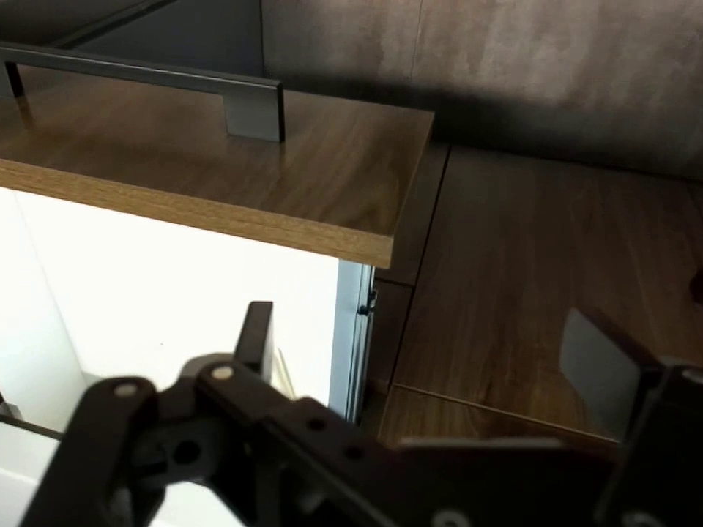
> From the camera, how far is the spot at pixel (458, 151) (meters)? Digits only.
0.935
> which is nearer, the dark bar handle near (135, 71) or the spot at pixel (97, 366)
dark bar handle near (135, 71)
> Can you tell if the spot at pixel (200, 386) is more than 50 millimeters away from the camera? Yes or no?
Yes
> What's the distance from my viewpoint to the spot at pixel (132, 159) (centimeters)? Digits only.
28.2
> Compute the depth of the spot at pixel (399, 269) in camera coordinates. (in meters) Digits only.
0.673
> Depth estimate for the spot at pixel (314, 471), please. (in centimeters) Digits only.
8.2
